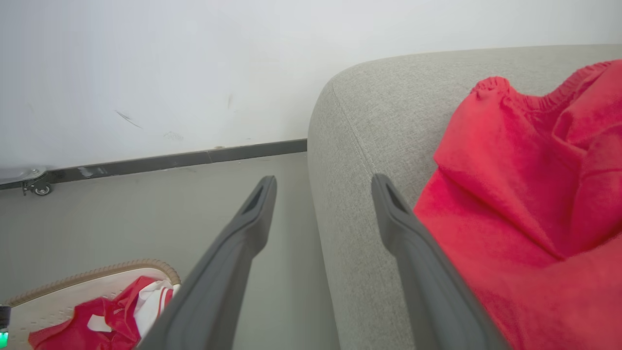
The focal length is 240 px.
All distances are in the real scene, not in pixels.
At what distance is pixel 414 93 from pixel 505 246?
0.648ft

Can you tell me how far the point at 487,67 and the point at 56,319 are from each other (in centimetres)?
72.4

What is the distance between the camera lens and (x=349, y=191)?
0.241m

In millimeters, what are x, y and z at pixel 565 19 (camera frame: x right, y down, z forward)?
(640, -442, 552)

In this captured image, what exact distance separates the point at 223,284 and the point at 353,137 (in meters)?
0.222

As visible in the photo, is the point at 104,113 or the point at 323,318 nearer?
the point at 323,318

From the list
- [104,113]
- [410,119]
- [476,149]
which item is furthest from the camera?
[104,113]

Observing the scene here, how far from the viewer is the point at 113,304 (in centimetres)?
36.7

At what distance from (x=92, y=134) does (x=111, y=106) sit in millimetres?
124

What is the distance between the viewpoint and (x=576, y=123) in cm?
12.1

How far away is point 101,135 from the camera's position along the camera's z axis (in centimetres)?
65.7

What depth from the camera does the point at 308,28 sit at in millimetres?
537

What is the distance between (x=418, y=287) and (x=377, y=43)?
0.656 metres

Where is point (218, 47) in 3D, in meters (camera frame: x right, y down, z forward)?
(-0.214, -0.339, 0.543)

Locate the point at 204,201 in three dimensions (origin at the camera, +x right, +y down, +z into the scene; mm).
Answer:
(-302, 20, 673)

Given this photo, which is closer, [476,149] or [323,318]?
[476,149]

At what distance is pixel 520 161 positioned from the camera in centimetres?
14.1

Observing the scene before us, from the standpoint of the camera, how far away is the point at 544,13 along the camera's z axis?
0.538 metres

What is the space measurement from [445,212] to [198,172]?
29.76 inches

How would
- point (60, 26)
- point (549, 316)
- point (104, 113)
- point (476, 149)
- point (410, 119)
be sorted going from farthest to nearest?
point (104, 113) → point (60, 26) → point (410, 119) → point (476, 149) → point (549, 316)

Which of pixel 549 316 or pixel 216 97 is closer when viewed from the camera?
pixel 549 316

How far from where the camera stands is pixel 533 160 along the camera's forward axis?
0.140 meters

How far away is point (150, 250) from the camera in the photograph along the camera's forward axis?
22.47 inches
